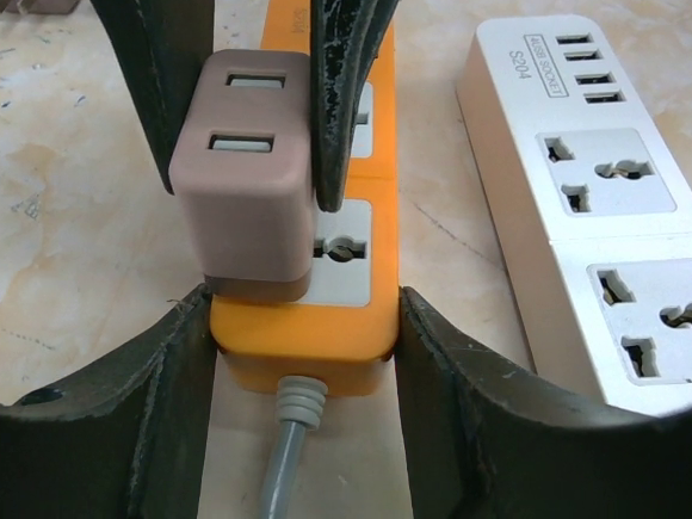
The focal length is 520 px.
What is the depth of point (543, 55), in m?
0.189
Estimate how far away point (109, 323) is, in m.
0.174
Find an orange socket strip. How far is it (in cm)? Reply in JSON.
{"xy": [280, 339], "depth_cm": 12.6}
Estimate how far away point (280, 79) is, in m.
0.107
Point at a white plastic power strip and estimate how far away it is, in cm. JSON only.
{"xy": [646, 327], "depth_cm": 13.3}
